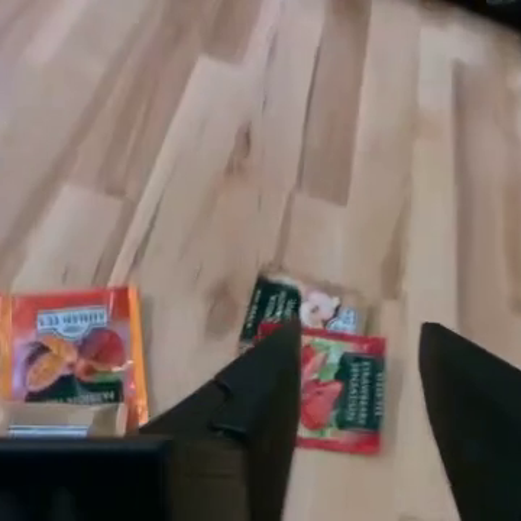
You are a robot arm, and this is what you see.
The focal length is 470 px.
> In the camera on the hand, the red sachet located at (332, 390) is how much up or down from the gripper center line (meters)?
Down by 0.101 m.
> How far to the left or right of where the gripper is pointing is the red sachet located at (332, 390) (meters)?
Left by 0.008 m.
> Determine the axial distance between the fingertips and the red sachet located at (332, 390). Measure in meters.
0.127 m.
